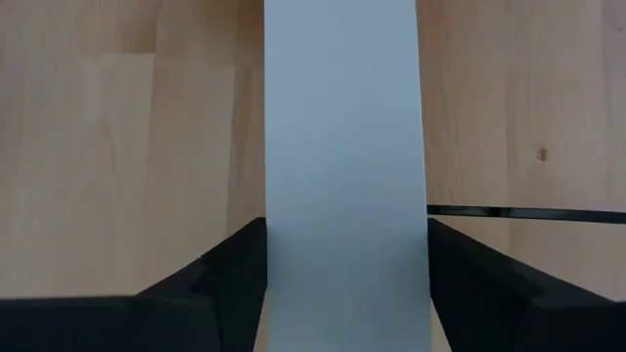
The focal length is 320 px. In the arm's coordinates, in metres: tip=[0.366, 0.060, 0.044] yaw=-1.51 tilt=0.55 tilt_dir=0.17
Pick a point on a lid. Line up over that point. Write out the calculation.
Lid: pixel (341, 147)
Spot straight below the gripper: (346, 230)
Gap right in the picture ≈ -0.002 m
Gap up in the picture ≈ 0.025 m
Picture right, in the arm's axes = (cos(yaw), sin(yaw)) = (cos(-1.51), sin(-1.51)) = (0.061, -0.998)
Picture up, in the arm's axes = (-sin(yaw), cos(yaw)) = (0.998, 0.061)
Move = gap right * picture right + gap up * picture up = -0.002 * (0.061, -0.998) + 0.025 * (0.998, 0.061) = (0.025, 0.004) m
Target = tip + move = (0.366, 0.060) + (0.025, 0.004) = (0.391, 0.064) m
Distance to move = sqrt(0.025^2 + 0.004^2) = 0.025 m
Already lined up (within 0.02 m)? 0.025 >= 0.02, so no
